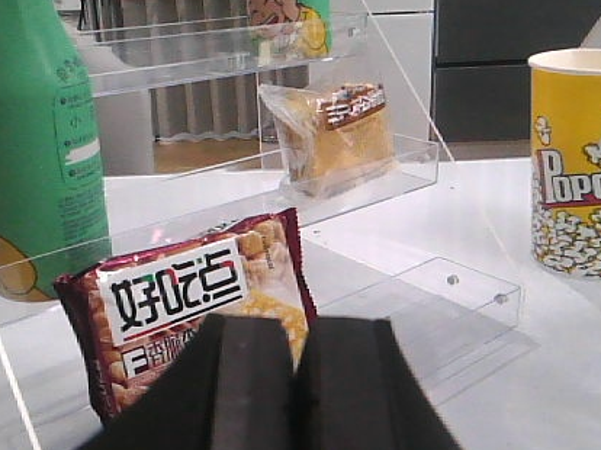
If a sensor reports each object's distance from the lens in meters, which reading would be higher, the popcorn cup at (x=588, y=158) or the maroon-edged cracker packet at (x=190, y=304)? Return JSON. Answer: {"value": "the popcorn cup"}
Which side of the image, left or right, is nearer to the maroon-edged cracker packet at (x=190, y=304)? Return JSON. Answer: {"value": "left"}
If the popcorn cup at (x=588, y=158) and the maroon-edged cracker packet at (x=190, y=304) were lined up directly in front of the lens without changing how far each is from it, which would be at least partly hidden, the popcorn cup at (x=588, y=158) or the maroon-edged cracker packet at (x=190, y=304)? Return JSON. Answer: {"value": "the popcorn cup"}
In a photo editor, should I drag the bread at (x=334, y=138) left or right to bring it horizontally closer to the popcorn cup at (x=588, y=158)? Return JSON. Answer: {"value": "right"}
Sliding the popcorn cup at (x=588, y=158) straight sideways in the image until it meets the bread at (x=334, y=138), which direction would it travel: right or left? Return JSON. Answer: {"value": "left"}
